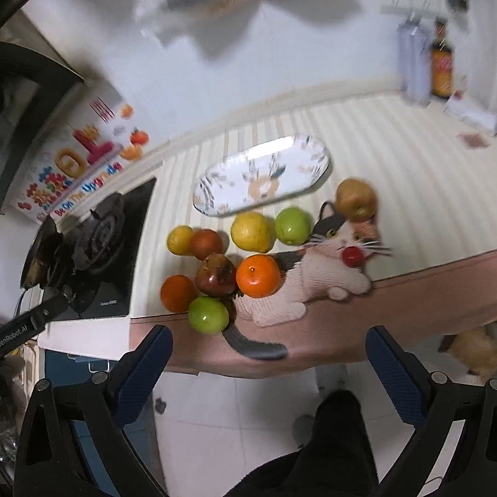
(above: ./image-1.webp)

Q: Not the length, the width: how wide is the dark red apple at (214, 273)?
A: approx. 6.3 centimeters
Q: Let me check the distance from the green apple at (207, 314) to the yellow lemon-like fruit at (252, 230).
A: approx. 13.7 centimeters
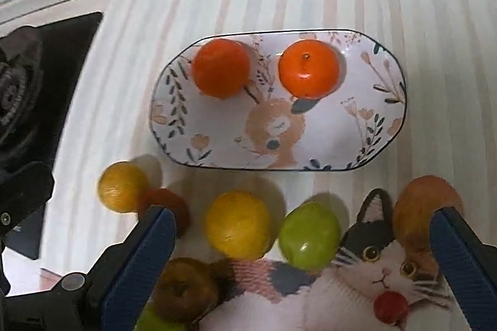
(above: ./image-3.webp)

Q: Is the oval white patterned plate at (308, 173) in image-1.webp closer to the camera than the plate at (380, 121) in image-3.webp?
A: no
